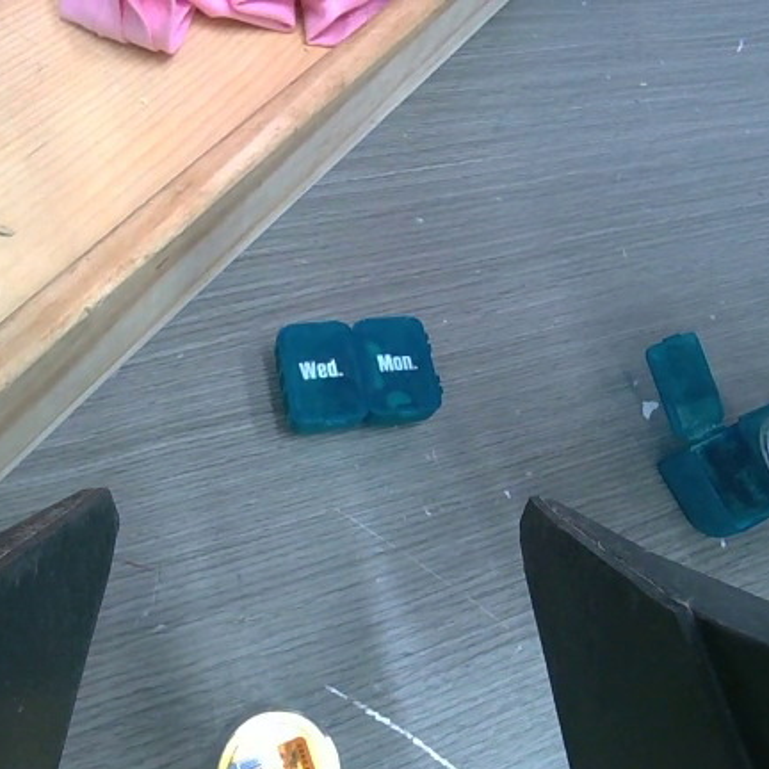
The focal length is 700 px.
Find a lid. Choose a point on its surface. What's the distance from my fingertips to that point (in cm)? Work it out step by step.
Where the fingertips would meet: at (315, 510), depth ≈ 14.9 cm
Lid: at (679, 365), depth ≈ 27.6 cm
Forward = object depth - fingertip depth = 27.6 - 14.9 = 12.7 cm
Right of the fingertips ≈ 14.3 cm
Down from the fingertips ≈ -4.3 cm
Straight-line distance = sqrt(forward^2 + right^2 + down^2) = sqrt(12.7^2 + 14.3^2 + (-4.3)^2) = 19.6 cm
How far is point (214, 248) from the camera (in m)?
0.265
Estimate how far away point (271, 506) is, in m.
0.254
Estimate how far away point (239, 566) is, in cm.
24.3
